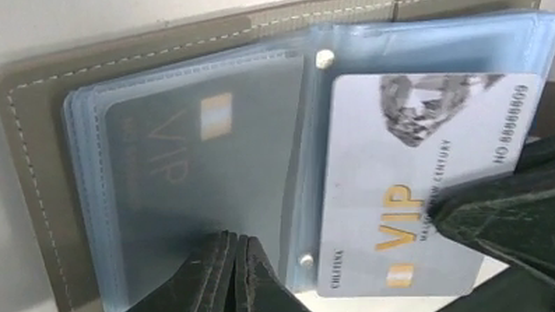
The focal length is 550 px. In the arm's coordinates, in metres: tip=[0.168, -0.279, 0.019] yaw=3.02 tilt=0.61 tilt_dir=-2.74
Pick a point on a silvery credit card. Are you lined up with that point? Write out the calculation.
Silvery credit card: pixel (411, 135)
Where the gripper would land, going straight down: (218, 221)
Error right in the image ≈ 0.045 m
Error up in the image ≈ 0.027 m
Image right, in the arm's axes = (cos(yaw), sin(yaw)) = (cos(3.02), sin(3.02)) = (-0.993, 0.121)
Image up, in the arm's axes = (-sin(yaw), cos(yaw)) = (-0.121, -0.993)
Move = error right · image right + error up · image up = 0.045 · (-0.993, 0.121) + 0.027 · (-0.121, -0.993) = (-0.048, -0.021) m
Target = tip + move = (0.168, -0.279) + (-0.048, -0.021) = (0.120, -0.300) m
Length of the move = √((-0.048)² + (-0.021)²) = 0.052 m
Lined up (within 0.02 m)? 0.052 ≥ 0.02, so no
